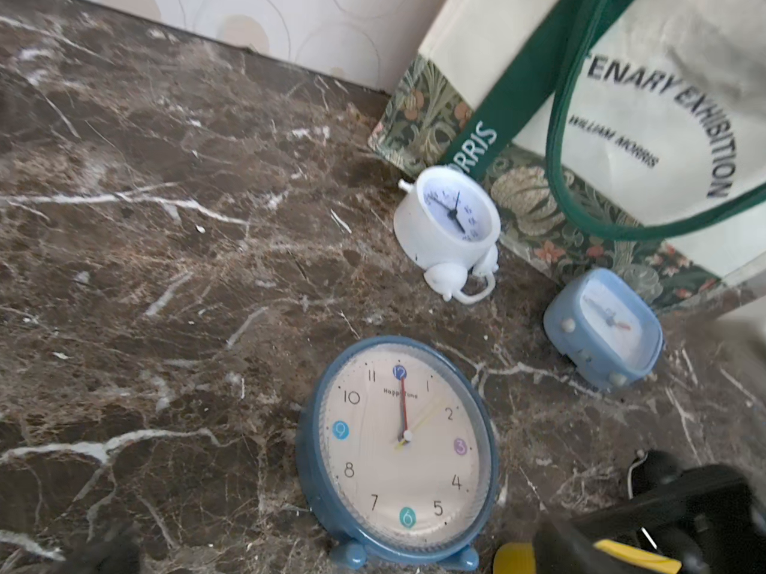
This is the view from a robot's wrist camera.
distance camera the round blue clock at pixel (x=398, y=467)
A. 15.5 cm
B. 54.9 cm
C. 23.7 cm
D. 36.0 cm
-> C
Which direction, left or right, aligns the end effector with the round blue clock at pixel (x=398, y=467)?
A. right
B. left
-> A
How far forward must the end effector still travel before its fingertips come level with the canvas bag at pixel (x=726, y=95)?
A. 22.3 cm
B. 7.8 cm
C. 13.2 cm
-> A
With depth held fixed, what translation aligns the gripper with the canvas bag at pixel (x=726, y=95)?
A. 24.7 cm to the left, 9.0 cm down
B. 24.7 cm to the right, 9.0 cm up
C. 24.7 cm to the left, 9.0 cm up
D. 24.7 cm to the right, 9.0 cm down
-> B
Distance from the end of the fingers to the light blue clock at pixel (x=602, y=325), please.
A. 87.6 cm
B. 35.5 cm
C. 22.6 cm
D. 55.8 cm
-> B
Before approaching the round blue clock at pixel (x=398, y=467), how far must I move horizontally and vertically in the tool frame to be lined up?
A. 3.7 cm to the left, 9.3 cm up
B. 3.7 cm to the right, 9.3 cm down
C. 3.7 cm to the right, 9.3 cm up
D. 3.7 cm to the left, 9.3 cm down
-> B
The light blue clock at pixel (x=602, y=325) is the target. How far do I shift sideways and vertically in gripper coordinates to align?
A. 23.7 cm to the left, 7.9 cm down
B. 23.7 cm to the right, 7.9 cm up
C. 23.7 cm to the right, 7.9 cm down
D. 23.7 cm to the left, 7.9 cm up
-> C
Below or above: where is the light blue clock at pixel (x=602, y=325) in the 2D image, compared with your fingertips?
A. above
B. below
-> A
